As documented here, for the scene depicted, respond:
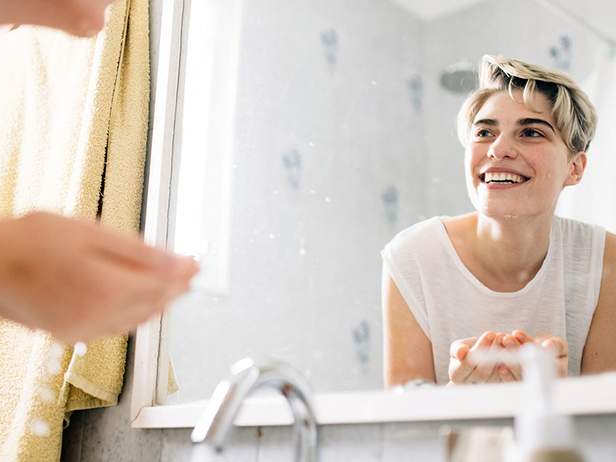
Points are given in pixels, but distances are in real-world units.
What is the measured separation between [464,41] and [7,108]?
2.83 feet

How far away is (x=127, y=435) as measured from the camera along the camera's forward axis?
1018 millimetres

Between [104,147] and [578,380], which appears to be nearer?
[578,380]

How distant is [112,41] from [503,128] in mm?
682

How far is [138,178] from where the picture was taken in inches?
44.9

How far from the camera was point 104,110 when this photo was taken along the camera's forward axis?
112cm

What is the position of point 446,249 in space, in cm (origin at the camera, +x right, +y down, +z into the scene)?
(16, 2, 82)

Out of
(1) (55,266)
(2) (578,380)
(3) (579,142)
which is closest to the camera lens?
(1) (55,266)

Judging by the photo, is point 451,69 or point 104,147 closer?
point 451,69

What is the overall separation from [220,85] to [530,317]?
0.64 metres

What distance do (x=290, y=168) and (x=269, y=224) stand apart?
9cm

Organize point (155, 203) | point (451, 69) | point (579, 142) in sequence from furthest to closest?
point (155, 203) > point (451, 69) > point (579, 142)

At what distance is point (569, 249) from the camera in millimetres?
735

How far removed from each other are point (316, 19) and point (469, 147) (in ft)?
1.22

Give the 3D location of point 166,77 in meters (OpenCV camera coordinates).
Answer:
(-0.23, -0.25, 1.15)

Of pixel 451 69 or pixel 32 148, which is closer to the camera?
pixel 451 69

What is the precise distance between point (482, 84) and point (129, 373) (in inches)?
25.7

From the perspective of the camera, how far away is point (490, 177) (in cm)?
81

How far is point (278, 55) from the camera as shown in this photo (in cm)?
109

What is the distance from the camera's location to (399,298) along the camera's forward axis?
84 cm

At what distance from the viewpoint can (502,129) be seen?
0.80 meters

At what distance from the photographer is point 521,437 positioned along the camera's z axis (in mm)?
446

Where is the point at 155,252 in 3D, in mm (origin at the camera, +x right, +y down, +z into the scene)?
(-84, 12, 389)
